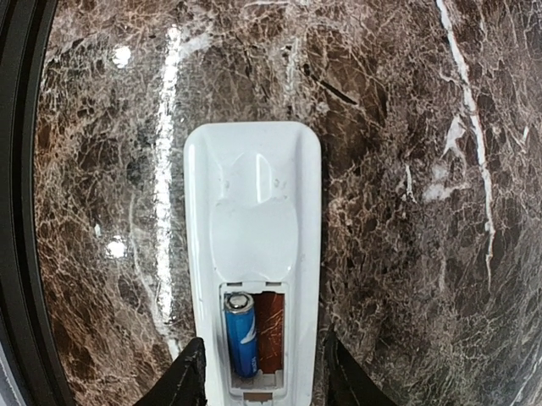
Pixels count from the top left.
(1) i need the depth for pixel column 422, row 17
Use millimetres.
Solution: 104 mm
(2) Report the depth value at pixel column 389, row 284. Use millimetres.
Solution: 119 mm
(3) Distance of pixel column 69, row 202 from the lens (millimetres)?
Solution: 115 mm
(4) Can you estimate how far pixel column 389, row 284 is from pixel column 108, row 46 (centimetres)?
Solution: 16.8 cm
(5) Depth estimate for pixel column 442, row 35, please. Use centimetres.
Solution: 10.5 cm
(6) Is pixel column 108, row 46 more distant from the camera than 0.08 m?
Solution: yes
